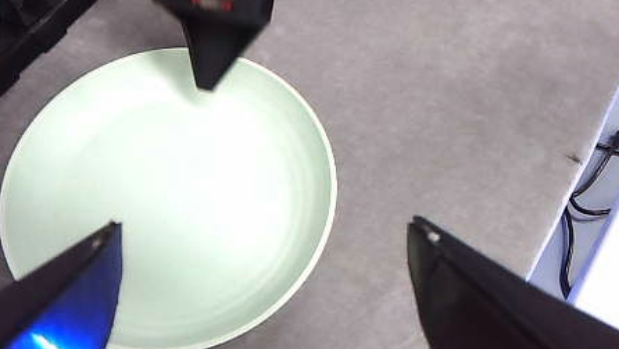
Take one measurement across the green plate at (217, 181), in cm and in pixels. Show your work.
Actual size ≈ 19.8 cm
Edge pixels: (50, 101), (293, 291)
Size in pixels = √((293 - 50)² + (291 - 101)²) = 308 px
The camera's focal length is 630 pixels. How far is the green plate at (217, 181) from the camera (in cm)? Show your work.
Depth = focal length · actual size / size in pixels = 630 · 19.8 / 308 = 40.5 cm
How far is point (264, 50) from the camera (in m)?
0.462
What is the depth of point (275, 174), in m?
0.402
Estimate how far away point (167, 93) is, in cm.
43.5
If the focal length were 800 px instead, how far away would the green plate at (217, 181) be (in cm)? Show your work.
Depth = focal length · actual size / size in pixels = 800 · 19.8 / 308 = 51.4 cm
